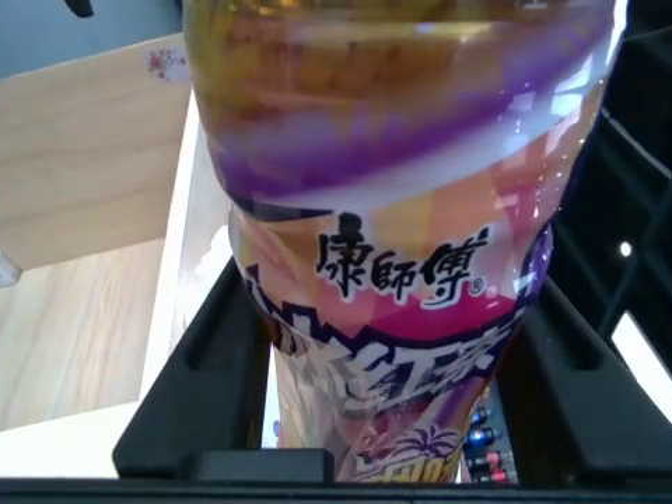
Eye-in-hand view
[request] Camera distance of the spot at (168, 181)?
[reply] About 115.4 centimetres.
[request] Camera distance of the spot at (14, 171)?
[reply] About 107.6 centimetres.
[request] Tell me the distance from the viewpoint to the spot at (161, 189).
[reply] About 116.8 centimetres.
[request] What's the as-the-crow-flies distance from the spot at (94, 209) to the spot at (140, 339)?
[reply] About 36.9 centimetres.
[request] In this picture, how far from the camera is the spot at (140, 339)?
[reply] About 108.0 centimetres.
[request] What depth would a depth sensor at the camera report for the spot at (177, 105)?
[reply] About 102.3 centimetres.
[request] What's the distance to the spot at (94, 209) from the camera position?
[reply] About 117.9 centimetres.
[request] Estimate the camera's range to the spot at (60, 384).
[reply] About 104.6 centimetres.
